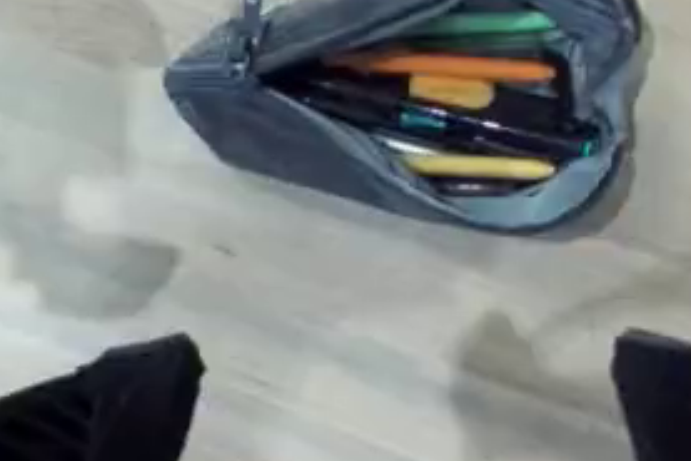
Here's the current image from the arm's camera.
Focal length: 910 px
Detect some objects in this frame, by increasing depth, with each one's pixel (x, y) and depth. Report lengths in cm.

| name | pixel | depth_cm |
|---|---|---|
| orange pen | [372, 63] | 44.3 |
| yellow pen | [430, 165] | 44.5 |
| black pen | [335, 95] | 44.6 |
| green pen | [455, 23] | 45.1 |

